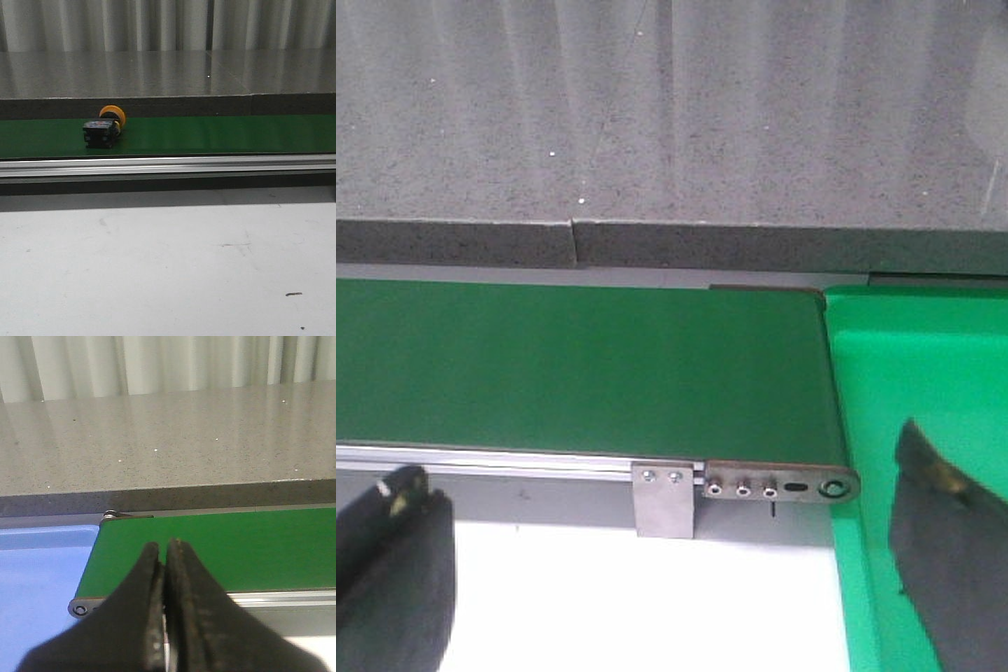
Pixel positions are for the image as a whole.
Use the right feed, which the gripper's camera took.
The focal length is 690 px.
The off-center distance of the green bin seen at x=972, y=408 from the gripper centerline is 21.5 centimeters right.
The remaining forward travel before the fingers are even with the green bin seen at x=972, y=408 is 33.1 centimeters.
